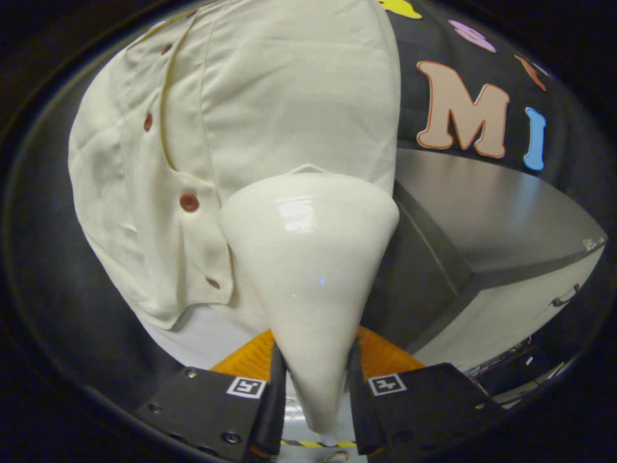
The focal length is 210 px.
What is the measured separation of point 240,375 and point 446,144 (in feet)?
1.959

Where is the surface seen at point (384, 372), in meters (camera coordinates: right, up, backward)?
(0.034, -0.074, -0.068)

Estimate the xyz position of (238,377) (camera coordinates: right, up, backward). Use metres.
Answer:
(-0.032, -0.071, -0.063)

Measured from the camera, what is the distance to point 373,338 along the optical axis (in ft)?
0.343

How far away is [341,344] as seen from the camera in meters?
0.093

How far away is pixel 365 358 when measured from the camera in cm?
8.3

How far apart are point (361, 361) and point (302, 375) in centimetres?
3.5

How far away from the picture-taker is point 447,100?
31.3 cm

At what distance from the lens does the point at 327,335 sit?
91 millimetres

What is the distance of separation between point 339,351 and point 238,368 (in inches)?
2.13

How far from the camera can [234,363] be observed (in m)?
0.079

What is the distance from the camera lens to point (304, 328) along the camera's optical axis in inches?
3.67

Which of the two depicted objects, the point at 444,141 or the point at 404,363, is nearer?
the point at 404,363

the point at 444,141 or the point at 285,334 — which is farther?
the point at 444,141

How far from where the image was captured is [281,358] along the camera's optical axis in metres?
0.091

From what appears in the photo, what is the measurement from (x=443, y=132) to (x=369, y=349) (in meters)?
0.544

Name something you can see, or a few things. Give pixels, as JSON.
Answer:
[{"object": "garment steamer", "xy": [309, 257]}, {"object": "cream shirt", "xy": [264, 109]}, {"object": "grey table", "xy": [502, 212]}]
